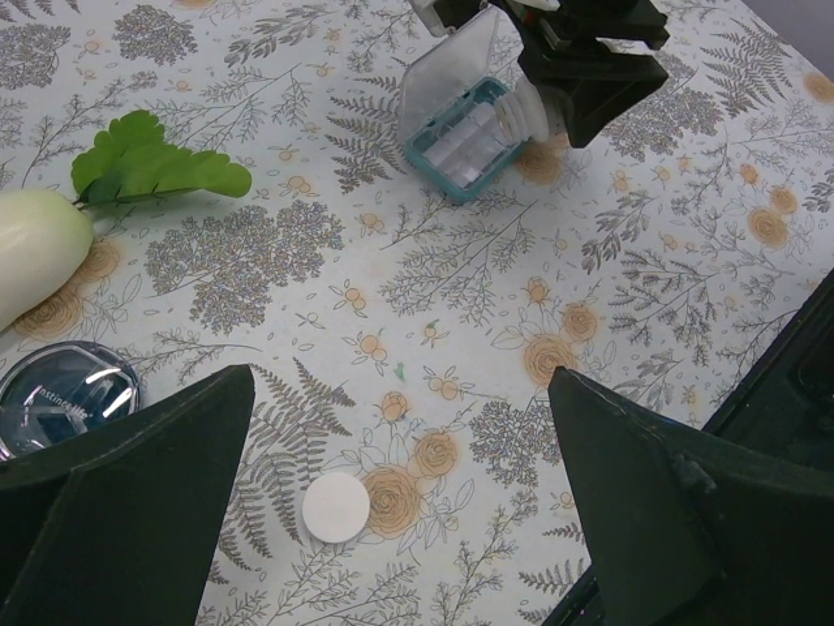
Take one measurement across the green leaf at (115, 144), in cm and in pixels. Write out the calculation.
True size ≈ 6.6 cm
Edge pixels: (72, 172), (157, 119)
Size in the image = √((157 − 72)² + (172 − 119)²) = 100 px
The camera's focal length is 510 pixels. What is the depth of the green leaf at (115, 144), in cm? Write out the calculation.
Depth = focal length × true size / size in the image = 510 × 6.6 / 100 = 33.7 cm
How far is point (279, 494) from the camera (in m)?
0.297
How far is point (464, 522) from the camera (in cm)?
31.1
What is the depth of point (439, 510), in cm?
31.1
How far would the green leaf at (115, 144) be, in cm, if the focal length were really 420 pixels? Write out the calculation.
Depth = focal length × true size / size in the image = 420 × 6.6 / 100 = 27.7 cm
